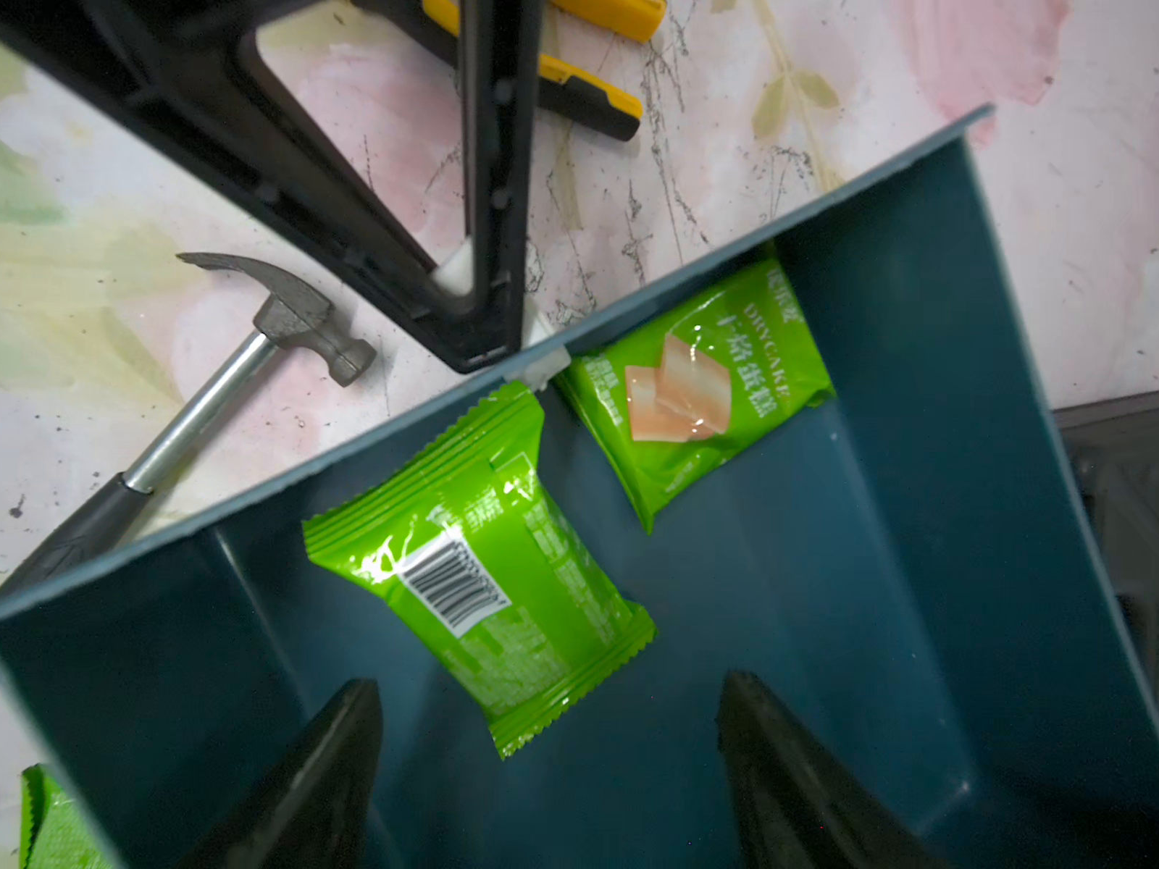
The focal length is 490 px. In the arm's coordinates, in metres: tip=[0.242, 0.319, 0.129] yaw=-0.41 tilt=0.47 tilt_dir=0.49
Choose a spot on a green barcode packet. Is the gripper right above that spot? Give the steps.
Green barcode packet: pixel (482, 572)
Where the gripper would land: (523, 649)
Error right in the image ≈ -0.010 m
Error up in the image ≈ 0.021 m
Image right, in the arm's axes = (cos(yaw), sin(yaw)) = (cos(-0.41), sin(-0.41)) = (0.917, -0.399)
Image up, in the arm's axes = (-sin(yaw), cos(yaw)) = (0.399, 0.917)
Move = error right * image right + error up * image up = -0.010 * (0.917, -0.399) + 0.021 * (0.399, 0.917) = (-0.001, 0.023) m
New position = tip + move = (0.242, 0.319) + (-0.001, 0.023) = (0.241, 0.342) m
Length of the move = sqrt((-0.001)^2 + 0.023^2) = 0.023 m
Lined up (within 0.02 m)? 0.023 >= 0.02, so no
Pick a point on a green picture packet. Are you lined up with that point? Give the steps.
Green picture packet: pixel (693, 392)
Where the gripper would land: (523, 649)
Error right in the image ≈ 0.049 m
Error up in the image ≈ 0.056 m
Image right, in the arm's axes = (cos(yaw), sin(yaw)) = (cos(-0.41), sin(-0.41)) = (0.917, -0.399)
Image up, in the arm's axes = (-sin(yaw), cos(yaw)) = (0.399, 0.917)
Move = error right * image right + error up * image up = 0.049 * (0.917, -0.399) + 0.056 * (0.399, 0.917) = (0.067, 0.032) m
New position = tip + move = (0.242, 0.319) + (0.067, 0.032) = (0.309, 0.351) m
Length of the move = sqrt(0.067^2 + 0.032^2) = 0.074 m
Lined up (within 0.02 m)? 0.074 >= 0.02, so no
